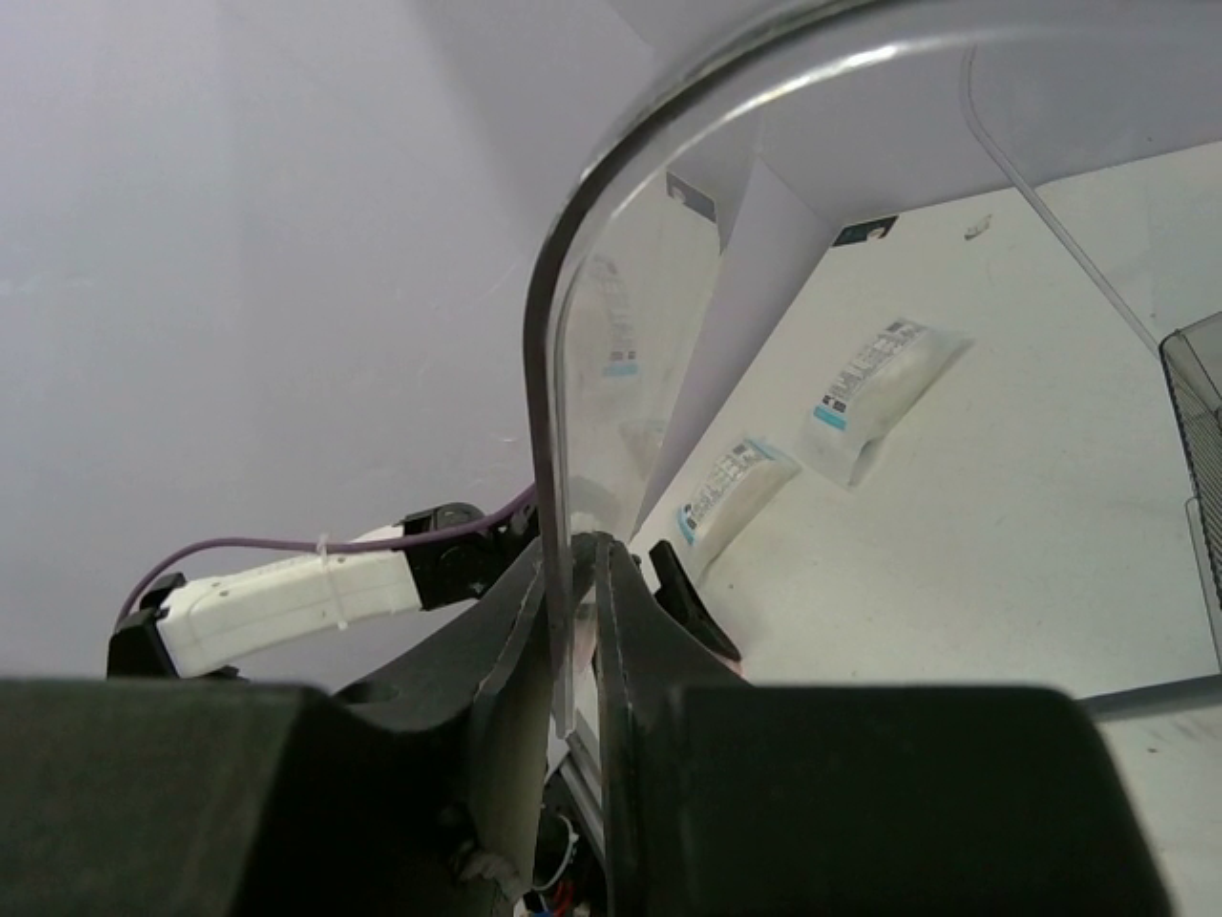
### how wide would u say the white packet at (892, 371) is
Use centimeters.
7.0

### Before I go further, how long is the white packet at (892, 371)? Use centimeters.
16.5

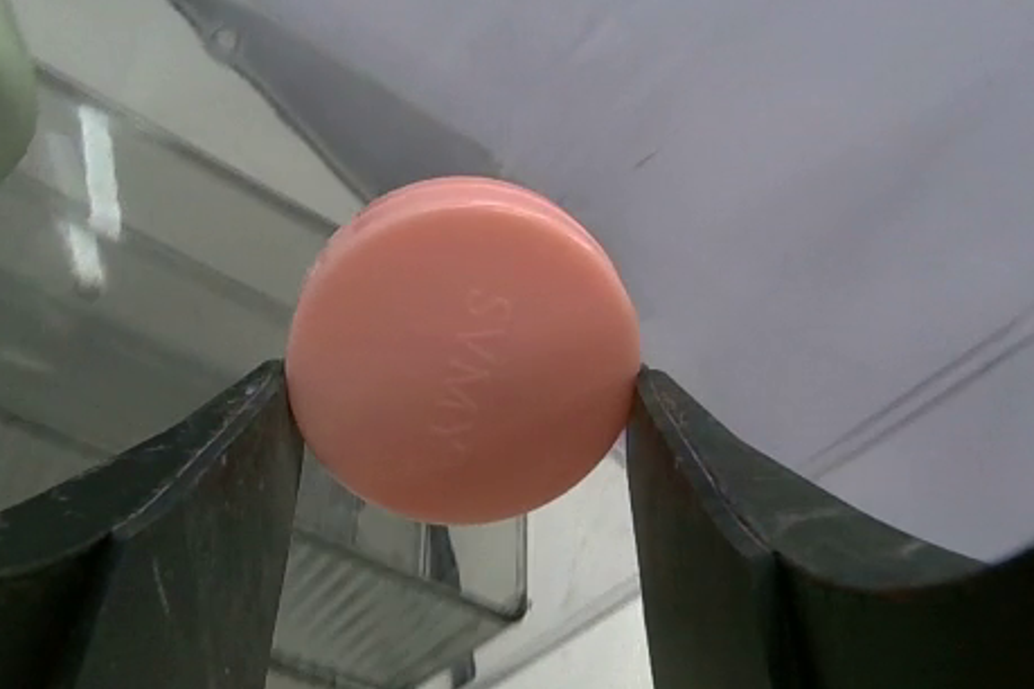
### how wide would u say the round pink compact at (465, 334) is
Use centimeters.
5.5

